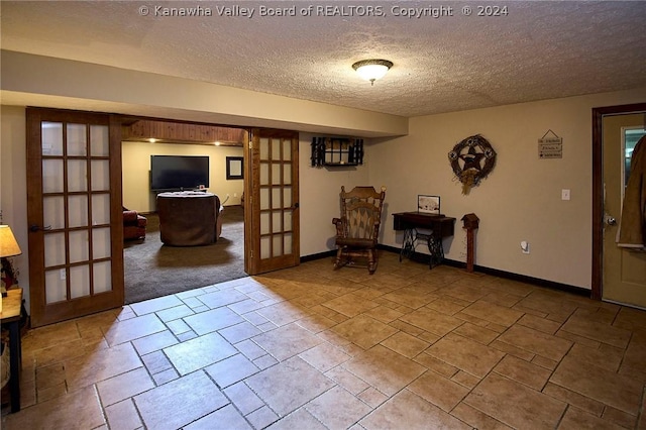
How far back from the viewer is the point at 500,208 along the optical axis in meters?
4.65

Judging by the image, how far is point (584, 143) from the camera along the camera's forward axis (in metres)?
3.91

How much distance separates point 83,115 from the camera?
3.38 metres

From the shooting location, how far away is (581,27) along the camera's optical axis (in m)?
2.14

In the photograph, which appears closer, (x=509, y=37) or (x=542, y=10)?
(x=542, y=10)

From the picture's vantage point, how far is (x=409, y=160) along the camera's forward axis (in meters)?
5.64

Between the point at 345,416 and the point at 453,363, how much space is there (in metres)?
0.99

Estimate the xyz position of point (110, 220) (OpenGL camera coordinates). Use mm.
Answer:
(-2080, -54, -3625)

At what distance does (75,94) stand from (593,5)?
337cm

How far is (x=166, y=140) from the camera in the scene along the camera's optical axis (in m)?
9.16

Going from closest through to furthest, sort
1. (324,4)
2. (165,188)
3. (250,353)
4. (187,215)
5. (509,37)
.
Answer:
(324,4), (509,37), (250,353), (187,215), (165,188)

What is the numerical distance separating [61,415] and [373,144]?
5.19 metres

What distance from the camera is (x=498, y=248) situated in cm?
471

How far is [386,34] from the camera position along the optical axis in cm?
225

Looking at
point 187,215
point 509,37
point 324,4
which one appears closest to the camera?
point 324,4

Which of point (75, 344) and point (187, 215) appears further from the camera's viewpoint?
point (187, 215)

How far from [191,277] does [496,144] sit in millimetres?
4196

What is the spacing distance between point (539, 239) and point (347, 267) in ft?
7.80

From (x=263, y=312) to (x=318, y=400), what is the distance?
147 centimetres

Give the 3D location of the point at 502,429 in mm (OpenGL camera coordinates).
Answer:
(955, -1143, -1974)

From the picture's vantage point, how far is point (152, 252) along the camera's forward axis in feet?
19.9

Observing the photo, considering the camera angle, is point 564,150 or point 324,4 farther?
point 564,150

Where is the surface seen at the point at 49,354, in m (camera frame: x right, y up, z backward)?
(-2.03, -1.04, -2.75)
